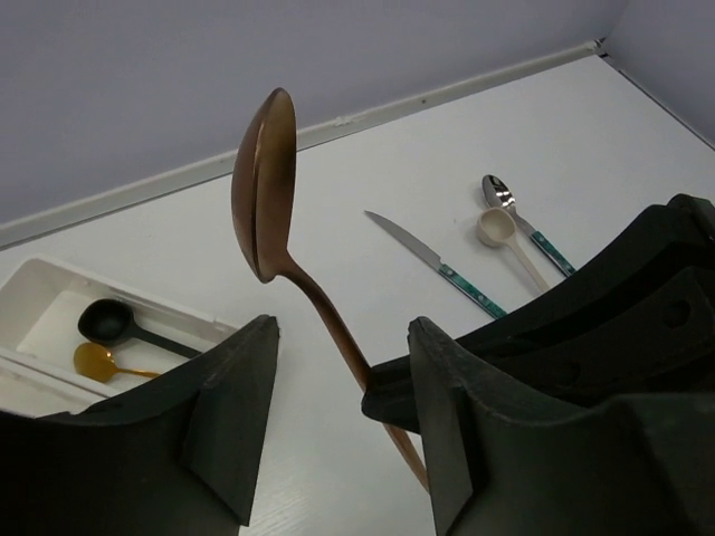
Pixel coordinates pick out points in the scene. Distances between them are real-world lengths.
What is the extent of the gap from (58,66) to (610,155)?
69.9 cm

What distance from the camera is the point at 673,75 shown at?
735mm

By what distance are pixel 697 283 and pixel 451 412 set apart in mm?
74

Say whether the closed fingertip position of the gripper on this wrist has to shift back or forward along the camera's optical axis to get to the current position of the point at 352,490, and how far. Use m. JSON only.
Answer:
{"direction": "forward", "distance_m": 0.246}

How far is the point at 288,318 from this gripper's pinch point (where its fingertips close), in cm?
33.3

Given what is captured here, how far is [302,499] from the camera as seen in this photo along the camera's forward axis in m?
0.389

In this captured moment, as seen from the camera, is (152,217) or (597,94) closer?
(152,217)

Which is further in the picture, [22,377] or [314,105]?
[314,105]

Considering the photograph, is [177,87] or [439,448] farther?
[177,87]

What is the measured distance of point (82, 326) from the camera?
1.354 feet

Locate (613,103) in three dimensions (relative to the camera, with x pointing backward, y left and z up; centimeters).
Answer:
(-70.4, -41.2, 27.9)

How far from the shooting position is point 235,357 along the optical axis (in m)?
0.102

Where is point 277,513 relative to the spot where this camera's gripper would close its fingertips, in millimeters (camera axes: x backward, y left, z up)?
(-232, 67, -194)

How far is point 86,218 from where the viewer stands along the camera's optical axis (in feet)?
1.739

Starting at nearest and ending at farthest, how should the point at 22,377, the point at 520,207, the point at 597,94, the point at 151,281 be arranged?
the point at 22,377 < the point at 151,281 < the point at 520,207 < the point at 597,94

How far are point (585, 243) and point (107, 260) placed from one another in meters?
0.579

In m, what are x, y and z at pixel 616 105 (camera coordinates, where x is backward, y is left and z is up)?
(-0.703, -0.415, 0.275)

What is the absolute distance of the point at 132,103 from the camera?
0.478m

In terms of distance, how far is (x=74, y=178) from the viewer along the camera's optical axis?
0.516 meters

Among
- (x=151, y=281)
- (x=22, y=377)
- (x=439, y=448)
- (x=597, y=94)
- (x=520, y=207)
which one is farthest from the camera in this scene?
(x=597, y=94)

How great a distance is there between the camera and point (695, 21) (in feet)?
2.231

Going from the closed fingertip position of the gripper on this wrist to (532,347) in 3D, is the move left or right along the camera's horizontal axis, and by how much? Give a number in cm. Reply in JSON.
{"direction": "right", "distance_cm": 6.2}

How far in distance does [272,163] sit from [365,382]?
0.299ft

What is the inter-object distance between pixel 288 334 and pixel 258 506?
0.537ft

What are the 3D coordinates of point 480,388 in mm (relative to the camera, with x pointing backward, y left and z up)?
(-83, -23, -22)

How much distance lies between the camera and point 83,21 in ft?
1.285

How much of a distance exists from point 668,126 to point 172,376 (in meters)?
0.836
